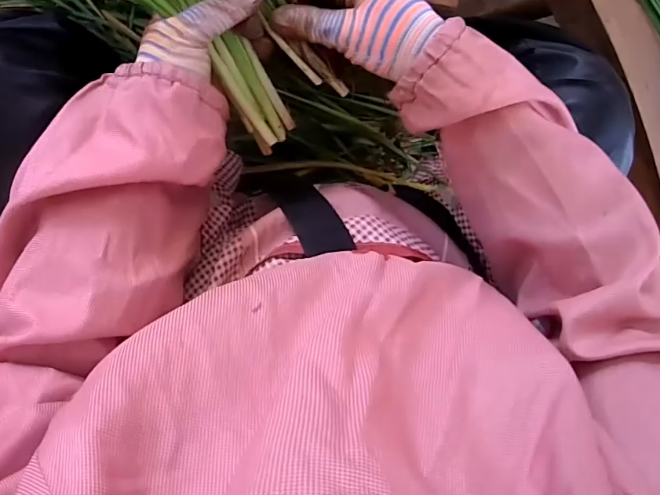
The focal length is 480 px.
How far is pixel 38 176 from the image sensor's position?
0.768ft

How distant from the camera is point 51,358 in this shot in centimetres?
23.0

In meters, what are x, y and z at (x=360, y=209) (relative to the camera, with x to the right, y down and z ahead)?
(0.021, -0.026, 0.329)

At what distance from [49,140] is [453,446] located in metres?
0.269

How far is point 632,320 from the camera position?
222 millimetres

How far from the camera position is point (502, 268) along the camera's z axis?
1.055 feet

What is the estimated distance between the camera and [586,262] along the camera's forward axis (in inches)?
9.89

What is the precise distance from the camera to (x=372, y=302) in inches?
8.29

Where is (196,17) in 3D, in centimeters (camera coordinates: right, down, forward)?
(-7.4, -14.4, 26.4)

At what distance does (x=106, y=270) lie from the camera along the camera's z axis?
0.247 metres

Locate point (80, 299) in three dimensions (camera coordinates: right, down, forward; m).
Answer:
(-0.134, 0.026, 0.235)

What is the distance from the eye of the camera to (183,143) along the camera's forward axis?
268 millimetres

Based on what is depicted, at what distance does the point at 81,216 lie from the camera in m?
0.251
